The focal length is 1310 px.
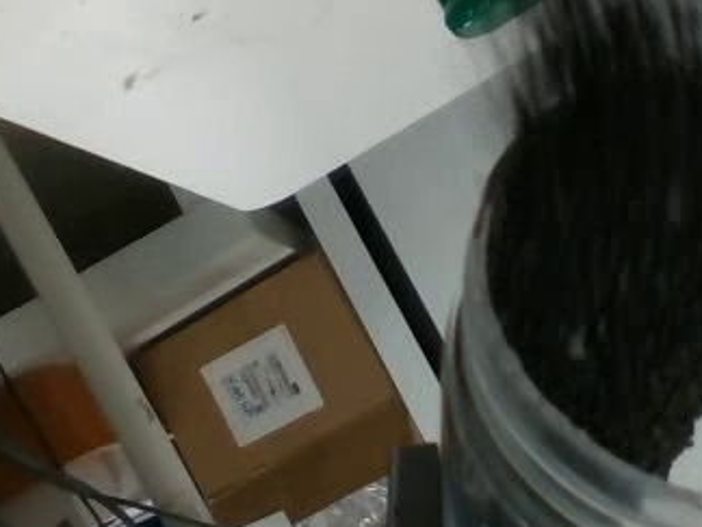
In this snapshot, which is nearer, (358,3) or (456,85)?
(358,3)

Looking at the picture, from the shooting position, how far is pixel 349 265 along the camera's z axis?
3.631ft

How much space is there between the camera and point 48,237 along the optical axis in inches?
47.07

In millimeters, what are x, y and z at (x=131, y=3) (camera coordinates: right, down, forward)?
(-81, -96, 503)

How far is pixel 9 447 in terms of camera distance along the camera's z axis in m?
1.211

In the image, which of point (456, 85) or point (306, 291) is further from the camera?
point (306, 291)

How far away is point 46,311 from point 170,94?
0.660m

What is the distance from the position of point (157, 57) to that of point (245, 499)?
0.836m

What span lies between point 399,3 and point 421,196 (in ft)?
1.389

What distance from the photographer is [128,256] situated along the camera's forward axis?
48.25 inches

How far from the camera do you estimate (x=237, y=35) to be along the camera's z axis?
0.575m

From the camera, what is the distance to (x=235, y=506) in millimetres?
1329

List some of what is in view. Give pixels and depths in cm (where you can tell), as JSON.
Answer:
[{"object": "black granules", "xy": [622, 278]}, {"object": "cardboard box", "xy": [274, 389], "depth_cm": 132.6}]

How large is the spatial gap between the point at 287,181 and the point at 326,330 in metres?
0.534

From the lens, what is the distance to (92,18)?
1.638ft

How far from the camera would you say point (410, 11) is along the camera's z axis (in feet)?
2.121

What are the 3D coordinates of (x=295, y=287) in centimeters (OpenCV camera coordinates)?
(-5.6, 2.4, 133.0)

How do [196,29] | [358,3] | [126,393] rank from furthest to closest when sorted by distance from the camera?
[126,393], [358,3], [196,29]
